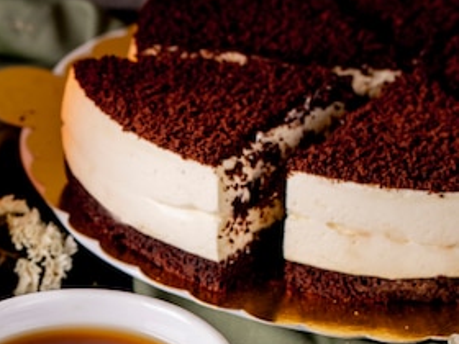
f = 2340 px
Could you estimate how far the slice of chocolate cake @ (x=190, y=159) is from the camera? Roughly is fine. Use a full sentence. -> The range from the camera to the slice of chocolate cake @ (x=190, y=159) is 871 millimetres.
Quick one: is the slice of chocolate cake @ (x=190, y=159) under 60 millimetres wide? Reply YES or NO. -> NO
